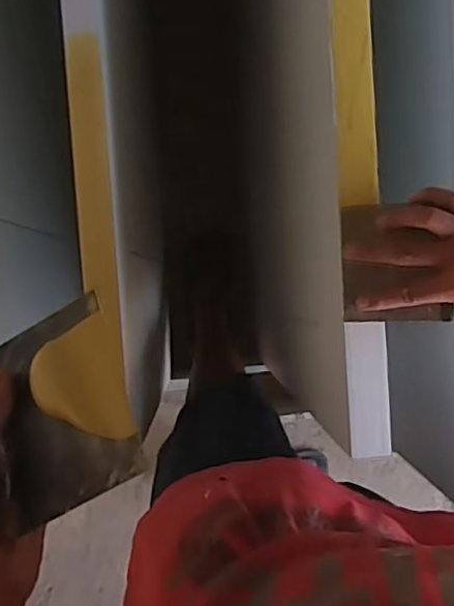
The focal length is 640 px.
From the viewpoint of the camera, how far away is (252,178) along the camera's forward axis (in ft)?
4.491

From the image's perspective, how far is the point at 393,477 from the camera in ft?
4.747

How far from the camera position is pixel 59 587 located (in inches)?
54.80

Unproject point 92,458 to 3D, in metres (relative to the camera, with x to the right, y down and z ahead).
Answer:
(-0.074, 0.086, 0.349)

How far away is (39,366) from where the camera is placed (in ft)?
1.248

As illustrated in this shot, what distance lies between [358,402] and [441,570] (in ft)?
0.607

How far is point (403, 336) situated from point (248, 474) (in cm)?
24.4

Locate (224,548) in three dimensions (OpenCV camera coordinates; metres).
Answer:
(-0.002, 0.195, 0.497)

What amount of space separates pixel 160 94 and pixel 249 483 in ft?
3.188

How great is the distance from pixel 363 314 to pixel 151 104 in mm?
925

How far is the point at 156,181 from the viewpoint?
135.5 centimetres

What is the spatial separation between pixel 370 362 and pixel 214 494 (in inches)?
7.21

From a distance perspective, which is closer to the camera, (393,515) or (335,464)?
(393,515)

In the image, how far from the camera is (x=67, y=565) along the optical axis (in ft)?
4.577

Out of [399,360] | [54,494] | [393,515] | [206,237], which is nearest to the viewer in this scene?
[54,494]

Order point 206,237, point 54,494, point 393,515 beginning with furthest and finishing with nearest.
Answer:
point 206,237, point 393,515, point 54,494

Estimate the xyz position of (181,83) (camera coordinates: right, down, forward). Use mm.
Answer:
(-95, -457, 1344)

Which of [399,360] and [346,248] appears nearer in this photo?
[346,248]

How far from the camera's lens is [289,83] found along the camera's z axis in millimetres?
1032

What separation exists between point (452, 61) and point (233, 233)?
0.797 m

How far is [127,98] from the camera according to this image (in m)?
1.278

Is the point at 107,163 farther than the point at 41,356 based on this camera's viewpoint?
Yes

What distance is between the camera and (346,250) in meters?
0.540
